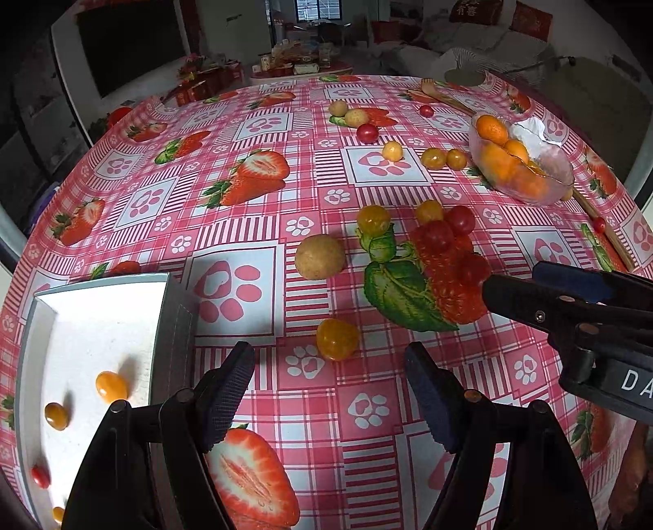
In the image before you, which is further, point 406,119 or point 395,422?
point 406,119

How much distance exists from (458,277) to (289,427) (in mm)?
128

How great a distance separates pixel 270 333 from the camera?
0.132m

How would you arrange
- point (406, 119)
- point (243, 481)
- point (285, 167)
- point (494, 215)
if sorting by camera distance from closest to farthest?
1. point (243, 481)
2. point (494, 215)
3. point (285, 167)
4. point (406, 119)

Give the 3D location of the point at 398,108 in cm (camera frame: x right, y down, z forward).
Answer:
(10.1, -25.0, 29.7)

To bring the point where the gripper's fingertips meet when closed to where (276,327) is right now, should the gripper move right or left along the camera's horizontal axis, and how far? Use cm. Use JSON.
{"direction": "left", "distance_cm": 2.8}

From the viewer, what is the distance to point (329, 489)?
88 mm

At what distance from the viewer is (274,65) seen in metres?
1.215

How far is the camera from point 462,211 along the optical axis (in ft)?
0.492

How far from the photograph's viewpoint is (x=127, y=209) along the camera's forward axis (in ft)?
0.689

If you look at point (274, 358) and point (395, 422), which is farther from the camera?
point (274, 358)

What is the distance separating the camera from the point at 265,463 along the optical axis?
9.5 cm

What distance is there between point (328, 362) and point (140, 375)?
0.382ft

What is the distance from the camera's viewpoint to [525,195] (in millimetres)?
162

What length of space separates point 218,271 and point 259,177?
0.332 feet

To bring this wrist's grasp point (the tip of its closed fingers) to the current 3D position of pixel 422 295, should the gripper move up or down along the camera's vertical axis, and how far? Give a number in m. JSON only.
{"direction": "up", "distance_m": 0.025}

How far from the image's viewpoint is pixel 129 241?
0.180 metres

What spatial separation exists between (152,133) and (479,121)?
52.0cm

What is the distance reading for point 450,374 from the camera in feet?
0.273

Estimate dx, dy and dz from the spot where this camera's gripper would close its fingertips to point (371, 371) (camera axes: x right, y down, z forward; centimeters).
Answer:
(2.1, 1.1, -1.1)

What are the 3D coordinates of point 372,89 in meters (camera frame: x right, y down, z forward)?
(0.078, -0.338, 0.351)

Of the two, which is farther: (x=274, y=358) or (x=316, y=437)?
(x=274, y=358)

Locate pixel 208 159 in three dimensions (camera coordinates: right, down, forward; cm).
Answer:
(-13.7, -13.6, 23.9)

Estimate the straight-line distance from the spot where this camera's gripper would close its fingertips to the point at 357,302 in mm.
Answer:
28

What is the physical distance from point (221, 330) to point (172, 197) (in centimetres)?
16.2

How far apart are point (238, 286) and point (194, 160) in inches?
7.94

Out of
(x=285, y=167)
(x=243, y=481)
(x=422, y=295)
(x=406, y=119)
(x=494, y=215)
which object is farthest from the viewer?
(x=406, y=119)
